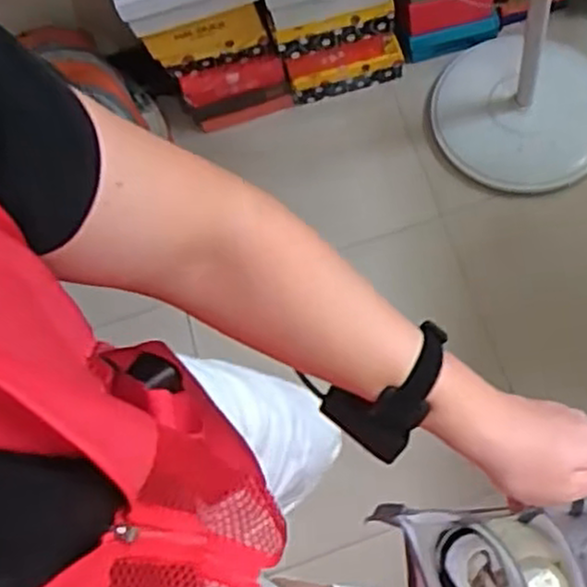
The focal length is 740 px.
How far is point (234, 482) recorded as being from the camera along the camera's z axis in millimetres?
612

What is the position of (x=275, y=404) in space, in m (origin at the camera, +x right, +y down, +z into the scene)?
(-0.015, 0.121, 0.849)

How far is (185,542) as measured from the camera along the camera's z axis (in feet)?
1.63

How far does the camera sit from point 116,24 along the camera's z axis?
1.51 m

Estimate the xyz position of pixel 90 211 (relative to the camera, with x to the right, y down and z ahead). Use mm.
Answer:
(-89, -39, 355)

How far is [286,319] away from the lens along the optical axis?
0.48 metres

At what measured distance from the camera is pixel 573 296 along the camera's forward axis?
1.59 metres

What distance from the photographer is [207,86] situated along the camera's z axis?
5.462ft

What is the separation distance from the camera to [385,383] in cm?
49.5

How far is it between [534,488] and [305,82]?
1.42m

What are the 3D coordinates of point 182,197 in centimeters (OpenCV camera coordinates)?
(-5.7, -5.3, 41.0)

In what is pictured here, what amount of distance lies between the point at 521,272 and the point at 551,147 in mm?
289

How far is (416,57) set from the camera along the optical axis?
1.76m

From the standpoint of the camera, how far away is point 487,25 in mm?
1688

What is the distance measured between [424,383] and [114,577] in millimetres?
215

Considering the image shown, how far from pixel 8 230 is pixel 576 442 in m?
0.40

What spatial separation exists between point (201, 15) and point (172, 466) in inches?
47.44
